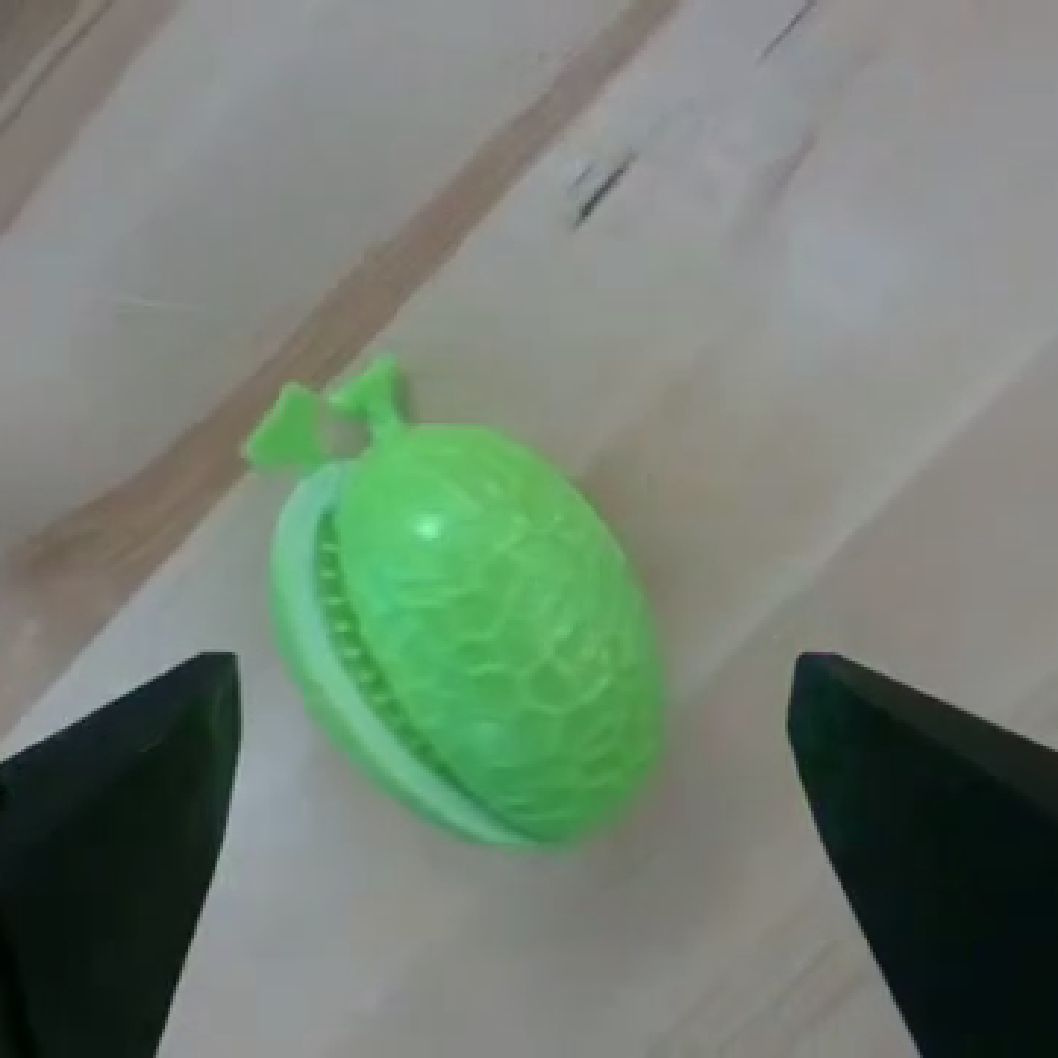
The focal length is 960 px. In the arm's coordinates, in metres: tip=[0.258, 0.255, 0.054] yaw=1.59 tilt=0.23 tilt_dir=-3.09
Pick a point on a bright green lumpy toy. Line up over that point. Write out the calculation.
Bright green lumpy toy: pixel (459, 601)
Where the gripper would land: (524, 653)
Error right in the image ~ -0.009 m
Error up in the image ~ 0.007 m
Image right, in the arm's axes = (cos(yaw), sin(yaw)) = (cos(1.59), sin(1.59)) = (-0.019, 1.000)
Image up, in the arm's axes = (-sin(yaw), cos(yaw)) = (-1.000, -0.019)
Move = error right * image right + error up * image up = -0.009 * (-0.019, 1.000) + 0.007 * (-1.000, -0.019) = (-0.007, -0.009) m
Target = tip + move = (0.258, 0.255) + (-0.007, -0.009) = (0.251, 0.246) m
Length of the move = sqrt((-0.007)**2 + (-0.009)**2) = 0.011 m
Already lined up (within 0.02 m)? 0.011 < 0.02, so yes
